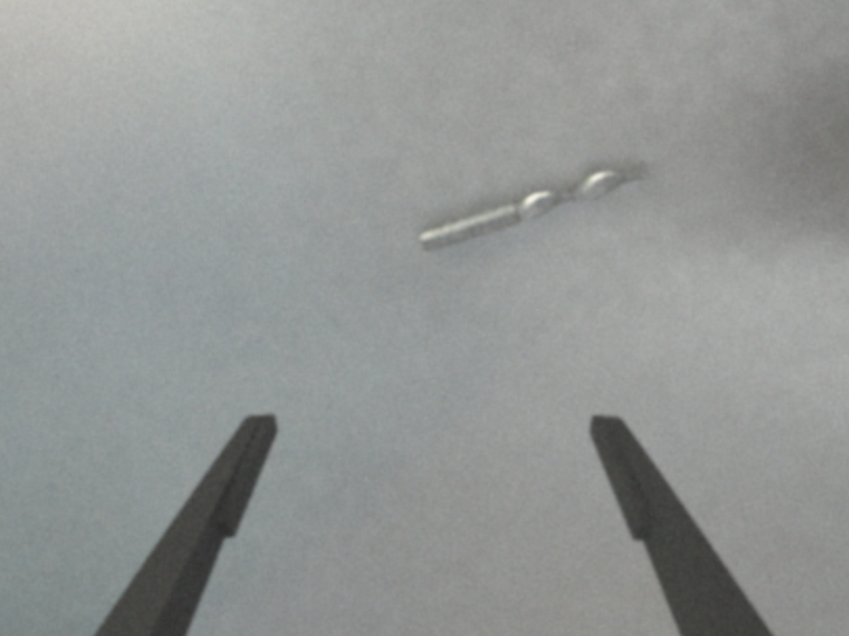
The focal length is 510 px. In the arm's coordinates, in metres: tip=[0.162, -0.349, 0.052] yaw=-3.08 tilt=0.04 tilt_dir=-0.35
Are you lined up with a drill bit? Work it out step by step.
Drill bit: pixel (526, 207)
Spot straight below the gripper: (441, 283)
Error right in the image ≈ 0.026 m
Error up in the image ≈ 0.027 m
Image right, in the arm's axes = (cos(yaw), sin(yaw)) = (cos(-3.08), sin(-3.08)) = (-0.998, -0.062)
Image up, in the arm's axes = (-sin(yaw), cos(yaw)) = (0.062, -0.998)
Move = error right · image right + error up · image up = 0.026 · (-0.998, -0.062) + 0.027 · (0.062, -0.998) = (-0.024, -0.029) m
Target = tip + move = (0.162, -0.349) + (-0.024, -0.029) = (0.138, -0.378) m
Length of the move = √((-0.024)² + (-0.029)²) = 0.038 m
Lined up (within 0.02 m)? 0.038 ≥ 0.02, so no
